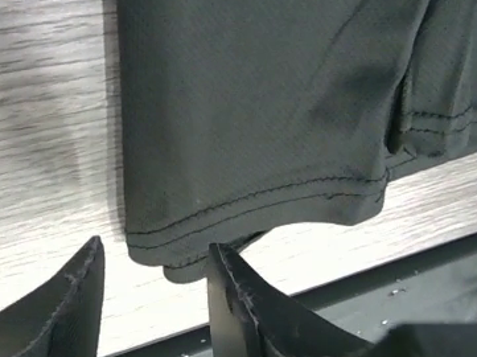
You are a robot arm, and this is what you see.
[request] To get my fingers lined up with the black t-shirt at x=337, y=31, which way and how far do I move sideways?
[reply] right 2.2 inches
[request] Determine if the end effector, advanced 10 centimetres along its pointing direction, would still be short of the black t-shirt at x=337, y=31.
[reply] no
